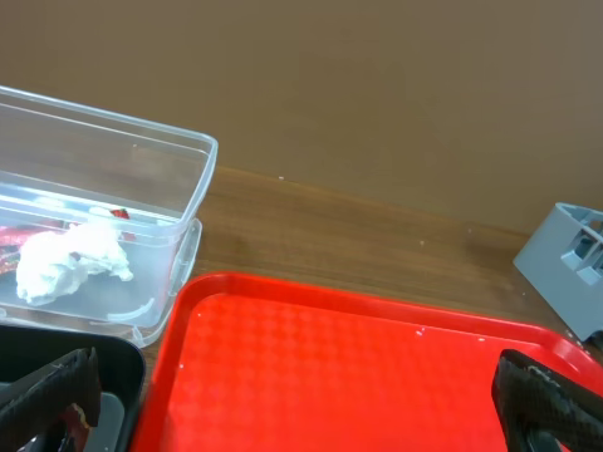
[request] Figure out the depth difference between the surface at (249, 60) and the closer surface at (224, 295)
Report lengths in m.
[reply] 0.176 m
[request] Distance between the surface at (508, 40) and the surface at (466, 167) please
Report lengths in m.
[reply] 0.180 m
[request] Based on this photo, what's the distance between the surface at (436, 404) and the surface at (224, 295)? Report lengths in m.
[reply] 0.195 m
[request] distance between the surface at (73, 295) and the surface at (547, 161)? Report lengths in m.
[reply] 0.657 m
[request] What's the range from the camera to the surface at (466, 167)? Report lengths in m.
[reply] 0.626 m
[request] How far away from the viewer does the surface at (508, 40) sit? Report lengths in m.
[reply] 0.536 m
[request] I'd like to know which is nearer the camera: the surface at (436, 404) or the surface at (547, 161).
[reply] the surface at (436, 404)
